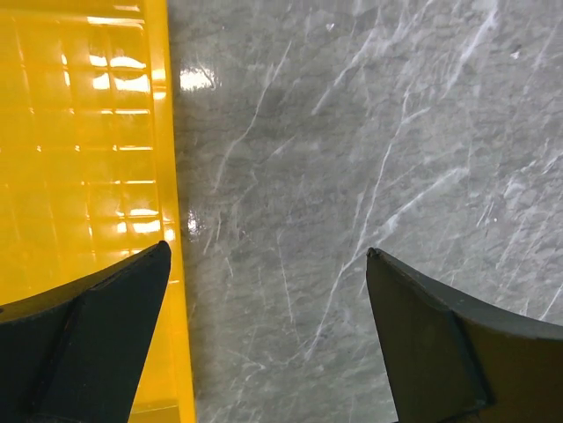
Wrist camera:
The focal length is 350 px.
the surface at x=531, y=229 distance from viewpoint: 37 cm
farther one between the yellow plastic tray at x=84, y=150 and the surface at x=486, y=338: The yellow plastic tray at x=84, y=150
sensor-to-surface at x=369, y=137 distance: 30 cm
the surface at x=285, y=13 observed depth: 26 cm
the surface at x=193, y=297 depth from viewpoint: 31 cm
